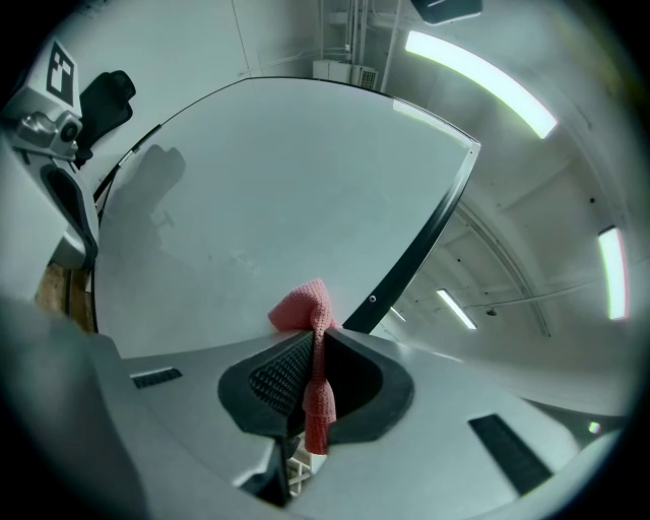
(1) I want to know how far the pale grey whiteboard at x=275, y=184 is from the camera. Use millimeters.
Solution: 177 mm
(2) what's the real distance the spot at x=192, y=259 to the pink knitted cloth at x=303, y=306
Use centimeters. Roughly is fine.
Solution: 14 cm
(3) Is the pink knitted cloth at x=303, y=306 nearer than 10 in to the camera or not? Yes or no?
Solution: Yes
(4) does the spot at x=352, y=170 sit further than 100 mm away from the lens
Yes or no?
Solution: Yes
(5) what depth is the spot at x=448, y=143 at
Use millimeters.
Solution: 208 mm
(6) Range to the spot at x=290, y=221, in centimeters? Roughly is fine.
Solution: 15 cm
